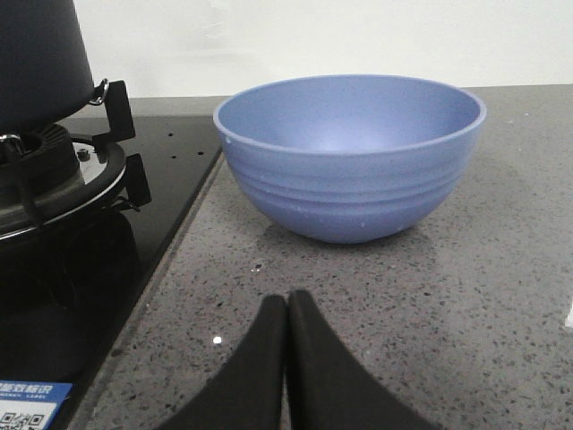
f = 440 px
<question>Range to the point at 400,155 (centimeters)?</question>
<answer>19.1 centimeters</answer>
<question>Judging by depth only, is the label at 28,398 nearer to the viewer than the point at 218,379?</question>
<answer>no</answer>
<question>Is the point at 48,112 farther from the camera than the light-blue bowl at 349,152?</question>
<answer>yes</answer>
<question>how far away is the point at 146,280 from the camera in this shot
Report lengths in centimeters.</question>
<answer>23.3 centimeters</answer>
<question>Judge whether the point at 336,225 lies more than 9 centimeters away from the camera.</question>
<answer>yes</answer>
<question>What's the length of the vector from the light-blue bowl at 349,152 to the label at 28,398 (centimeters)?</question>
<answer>15.9 centimeters</answer>
